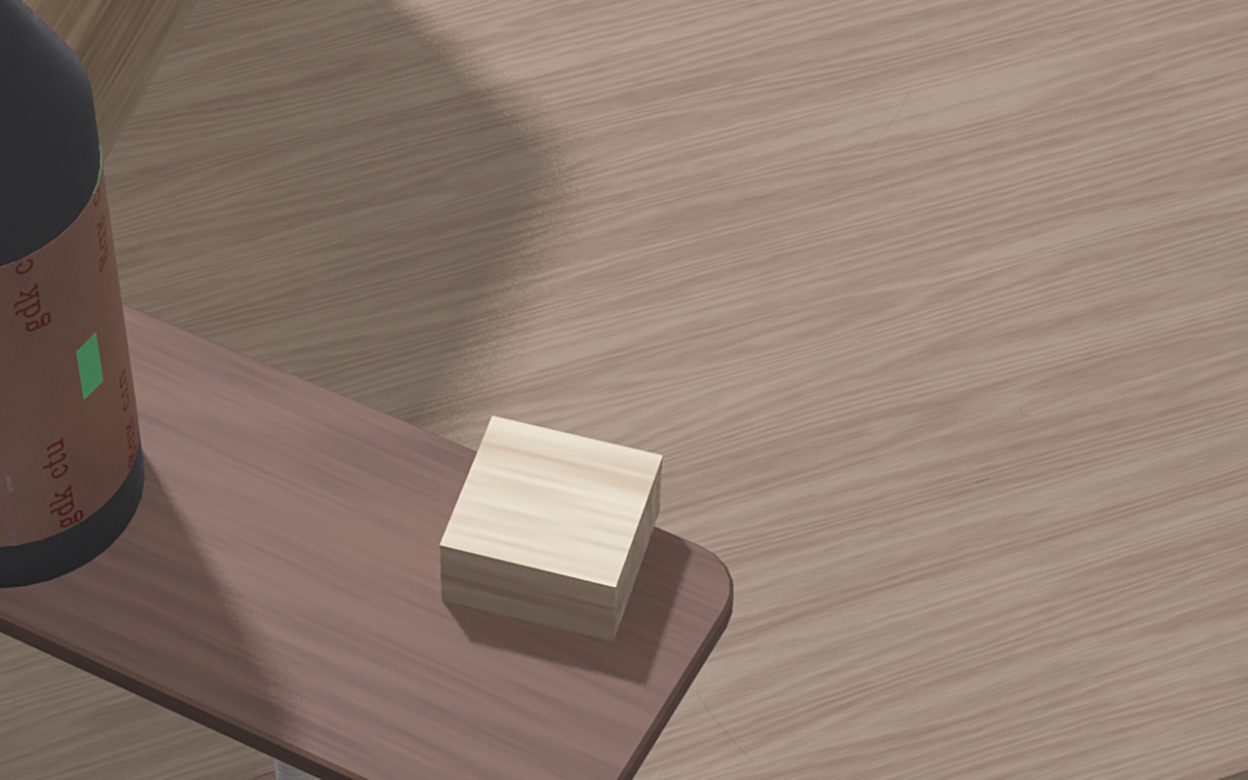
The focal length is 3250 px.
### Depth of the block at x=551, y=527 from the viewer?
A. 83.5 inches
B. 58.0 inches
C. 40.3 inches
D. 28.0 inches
D

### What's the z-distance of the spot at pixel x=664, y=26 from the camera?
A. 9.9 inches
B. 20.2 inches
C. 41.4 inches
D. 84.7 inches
C

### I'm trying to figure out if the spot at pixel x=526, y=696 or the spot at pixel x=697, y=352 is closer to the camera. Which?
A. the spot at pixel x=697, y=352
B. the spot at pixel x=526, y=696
B

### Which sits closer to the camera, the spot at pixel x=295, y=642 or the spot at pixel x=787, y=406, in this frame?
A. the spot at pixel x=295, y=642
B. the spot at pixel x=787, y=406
A

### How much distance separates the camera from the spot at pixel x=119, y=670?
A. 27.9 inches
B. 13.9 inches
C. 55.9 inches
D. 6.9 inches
A

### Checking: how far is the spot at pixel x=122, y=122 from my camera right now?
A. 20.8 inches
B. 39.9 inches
B

